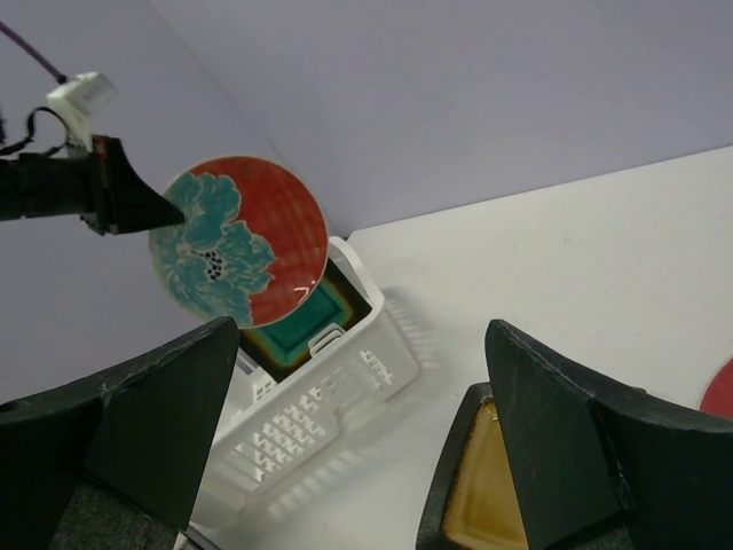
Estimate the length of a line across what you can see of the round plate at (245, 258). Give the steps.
Real span ~ 17.3 cm
Edge pixels: (186, 221), (323, 271)
Span in pixels = sqrt((323 - 186)**2 + (271 - 221)**2) = 146 px
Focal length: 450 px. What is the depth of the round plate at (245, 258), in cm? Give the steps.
Distance from the camera = focal length * real span / span in pixels = 450 * 17.3 / 146 = 53.3 cm
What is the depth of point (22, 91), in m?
0.711
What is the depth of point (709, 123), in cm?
59.0
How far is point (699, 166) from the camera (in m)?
0.595
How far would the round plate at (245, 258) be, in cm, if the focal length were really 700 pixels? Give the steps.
Distance from the camera = focal length * real span / span in pixels = 700 * 17.3 / 146 = 82.9 cm
